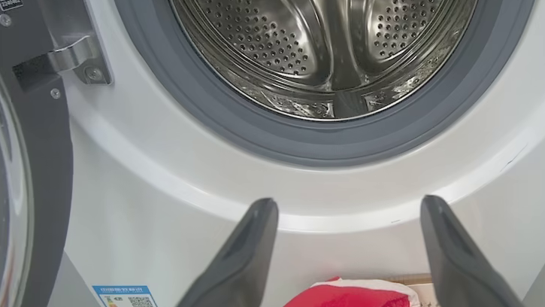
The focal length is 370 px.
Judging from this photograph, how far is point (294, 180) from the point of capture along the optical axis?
38.9 cm

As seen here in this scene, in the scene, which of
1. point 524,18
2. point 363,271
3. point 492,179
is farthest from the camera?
point 363,271

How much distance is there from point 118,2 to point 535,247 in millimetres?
504

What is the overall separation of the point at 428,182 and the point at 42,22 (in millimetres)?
354

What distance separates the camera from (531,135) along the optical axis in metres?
0.31

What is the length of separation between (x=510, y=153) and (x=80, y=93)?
15.69 inches

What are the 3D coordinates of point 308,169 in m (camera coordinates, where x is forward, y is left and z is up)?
(0.381, -0.039, -0.017)

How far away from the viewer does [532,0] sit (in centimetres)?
25.3

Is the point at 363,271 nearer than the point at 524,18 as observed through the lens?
No

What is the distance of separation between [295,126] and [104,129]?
173 millimetres

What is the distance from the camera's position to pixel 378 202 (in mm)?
394

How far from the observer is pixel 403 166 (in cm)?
36.6

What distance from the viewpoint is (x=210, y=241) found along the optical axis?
421 mm

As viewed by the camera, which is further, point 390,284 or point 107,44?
point 390,284

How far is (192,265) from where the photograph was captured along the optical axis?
0.45 meters

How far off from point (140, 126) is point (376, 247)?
27.9 cm

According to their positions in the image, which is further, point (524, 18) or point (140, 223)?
point (140, 223)

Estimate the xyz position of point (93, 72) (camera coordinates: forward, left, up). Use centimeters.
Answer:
(32.8, 14.2, 6.6)

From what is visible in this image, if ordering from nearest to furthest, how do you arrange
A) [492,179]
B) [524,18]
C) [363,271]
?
[524,18]
[492,179]
[363,271]

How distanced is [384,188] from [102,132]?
0.28 m

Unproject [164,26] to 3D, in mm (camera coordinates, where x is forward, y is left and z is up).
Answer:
(311, 84, 101)

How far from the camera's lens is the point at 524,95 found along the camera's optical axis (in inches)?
11.88

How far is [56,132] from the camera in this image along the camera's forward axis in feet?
0.97
